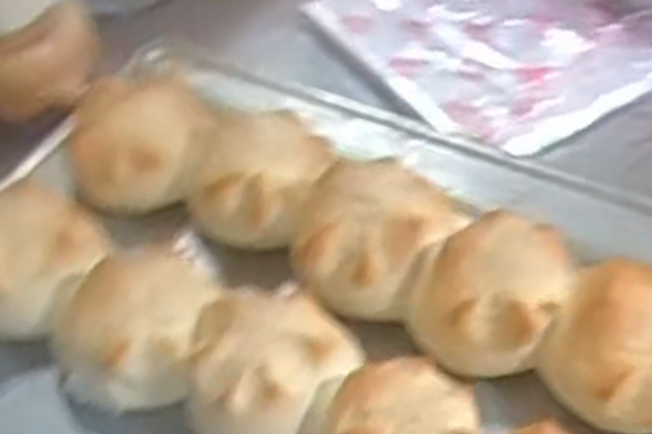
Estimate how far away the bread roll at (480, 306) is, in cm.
53.0
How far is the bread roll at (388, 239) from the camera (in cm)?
54.8
